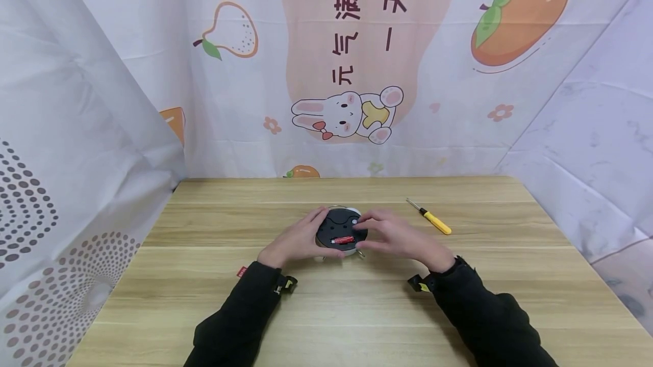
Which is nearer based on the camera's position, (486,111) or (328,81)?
(328,81)

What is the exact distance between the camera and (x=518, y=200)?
63.8cm

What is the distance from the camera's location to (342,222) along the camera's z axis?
53.9 cm

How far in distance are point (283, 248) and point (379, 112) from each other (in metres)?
0.384

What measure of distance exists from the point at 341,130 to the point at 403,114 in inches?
5.84

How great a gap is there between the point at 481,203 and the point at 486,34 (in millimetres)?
434

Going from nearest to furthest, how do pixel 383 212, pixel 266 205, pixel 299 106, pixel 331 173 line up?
pixel 383 212, pixel 299 106, pixel 266 205, pixel 331 173

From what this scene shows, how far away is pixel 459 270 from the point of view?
363 millimetres

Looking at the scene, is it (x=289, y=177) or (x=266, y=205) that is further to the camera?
(x=289, y=177)

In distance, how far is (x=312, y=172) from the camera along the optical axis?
2.333 feet

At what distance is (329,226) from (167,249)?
15.17 inches

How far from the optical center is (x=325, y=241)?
511 millimetres

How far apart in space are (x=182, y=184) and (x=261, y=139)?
12.17 inches

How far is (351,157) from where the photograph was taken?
65.8 cm

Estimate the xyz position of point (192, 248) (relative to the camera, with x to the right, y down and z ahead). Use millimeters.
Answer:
(-302, 171, 555)

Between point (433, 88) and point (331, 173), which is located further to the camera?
point (331, 173)

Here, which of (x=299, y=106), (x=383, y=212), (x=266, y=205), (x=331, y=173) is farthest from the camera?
(x=331, y=173)

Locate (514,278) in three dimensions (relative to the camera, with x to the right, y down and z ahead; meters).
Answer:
(0.392, 0.217, 0.483)

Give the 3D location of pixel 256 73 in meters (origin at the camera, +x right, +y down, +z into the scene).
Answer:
(-0.133, -0.248, 0.485)

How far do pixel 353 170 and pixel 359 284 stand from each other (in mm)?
348

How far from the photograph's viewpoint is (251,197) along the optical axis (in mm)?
655

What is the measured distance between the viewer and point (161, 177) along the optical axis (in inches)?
24.97

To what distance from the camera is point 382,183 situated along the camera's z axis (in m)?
0.694
